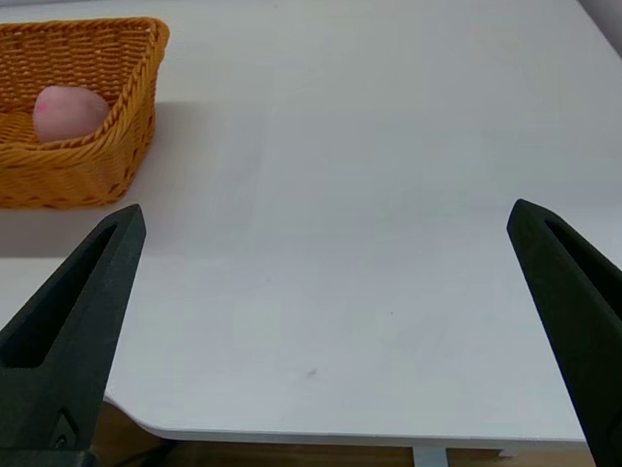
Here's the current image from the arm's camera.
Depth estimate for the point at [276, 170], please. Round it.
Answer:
It's roughly 38 cm from the lens.
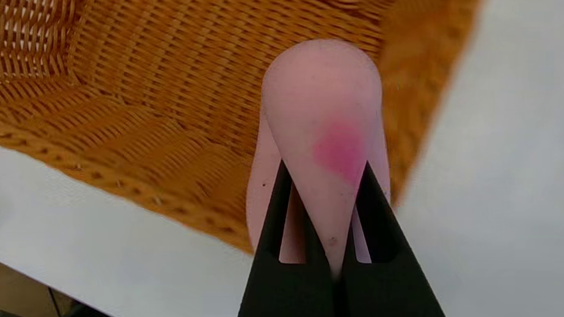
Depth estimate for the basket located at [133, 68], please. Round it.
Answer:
It's roughly 30 cm from the lens.
